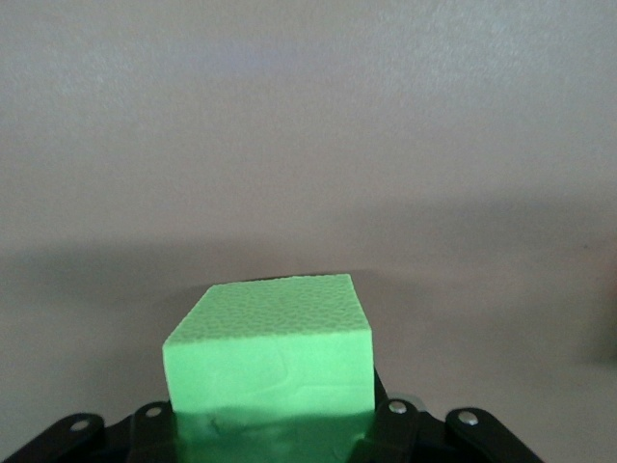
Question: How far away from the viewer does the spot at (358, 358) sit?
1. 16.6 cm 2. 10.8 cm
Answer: 2

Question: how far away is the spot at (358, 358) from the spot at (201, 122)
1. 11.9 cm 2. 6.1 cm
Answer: 1

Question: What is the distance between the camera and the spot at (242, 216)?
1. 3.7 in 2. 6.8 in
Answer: 2

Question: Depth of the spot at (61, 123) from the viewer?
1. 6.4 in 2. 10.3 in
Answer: 1

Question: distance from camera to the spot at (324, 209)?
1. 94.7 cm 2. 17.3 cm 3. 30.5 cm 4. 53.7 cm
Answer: 2

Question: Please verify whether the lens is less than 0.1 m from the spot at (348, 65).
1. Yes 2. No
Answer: 2

